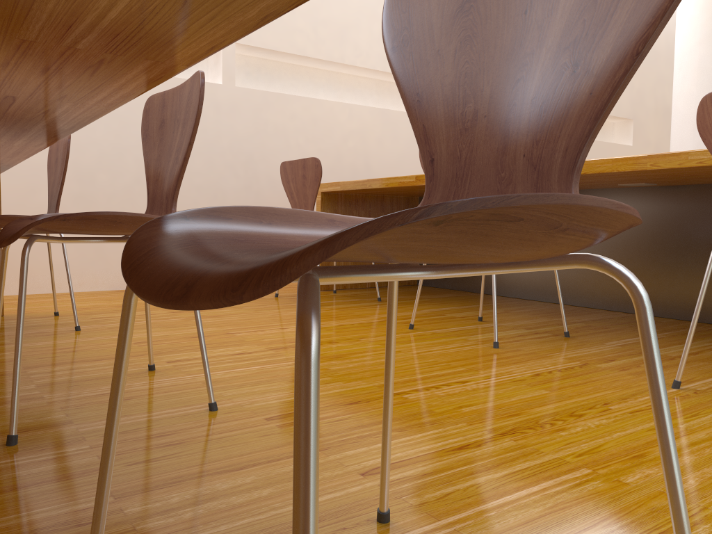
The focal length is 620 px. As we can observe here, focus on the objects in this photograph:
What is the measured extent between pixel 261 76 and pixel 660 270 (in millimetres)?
2723

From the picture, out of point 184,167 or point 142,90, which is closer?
point 142,90

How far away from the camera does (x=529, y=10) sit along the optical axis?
567 mm

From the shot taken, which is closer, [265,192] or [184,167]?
[184,167]

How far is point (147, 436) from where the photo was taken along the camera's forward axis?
1.09 m

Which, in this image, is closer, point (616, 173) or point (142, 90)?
point (142, 90)

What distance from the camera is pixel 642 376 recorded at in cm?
158

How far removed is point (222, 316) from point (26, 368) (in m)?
0.98

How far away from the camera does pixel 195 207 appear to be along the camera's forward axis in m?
3.65

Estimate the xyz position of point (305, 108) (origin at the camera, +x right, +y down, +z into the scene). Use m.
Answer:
(-0.33, -1.04, 4.04)

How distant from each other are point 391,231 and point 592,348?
181 centimetres

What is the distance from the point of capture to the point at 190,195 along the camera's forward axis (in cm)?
362

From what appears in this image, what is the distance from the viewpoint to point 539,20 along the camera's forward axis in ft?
1.82

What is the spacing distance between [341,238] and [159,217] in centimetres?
33

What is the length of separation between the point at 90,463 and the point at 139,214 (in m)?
0.45

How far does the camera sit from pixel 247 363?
5.46 feet

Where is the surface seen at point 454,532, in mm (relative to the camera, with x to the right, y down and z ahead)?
(122, 329, 765)

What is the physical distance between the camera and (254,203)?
3.87 meters

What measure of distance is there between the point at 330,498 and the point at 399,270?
0.49 meters

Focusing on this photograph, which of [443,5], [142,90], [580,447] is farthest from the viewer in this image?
[580,447]

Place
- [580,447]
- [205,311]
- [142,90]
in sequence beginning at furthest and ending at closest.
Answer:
[205,311] > [580,447] > [142,90]

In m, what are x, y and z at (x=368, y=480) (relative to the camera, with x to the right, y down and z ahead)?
(0.02, 0.32, 0.92)

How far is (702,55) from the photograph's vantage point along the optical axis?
3.55 metres
